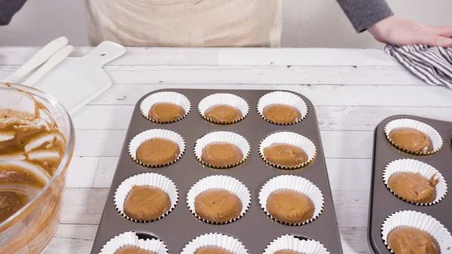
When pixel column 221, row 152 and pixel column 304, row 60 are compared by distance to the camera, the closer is pixel column 221, row 152.
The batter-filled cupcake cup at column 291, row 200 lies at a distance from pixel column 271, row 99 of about 16.3 cm.
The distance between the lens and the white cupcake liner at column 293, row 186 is 72.0 cm.
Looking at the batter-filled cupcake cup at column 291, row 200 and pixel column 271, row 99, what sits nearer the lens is the batter-filled cupcake cup at column 291, row 200.
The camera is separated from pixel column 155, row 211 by 68.8 cm.
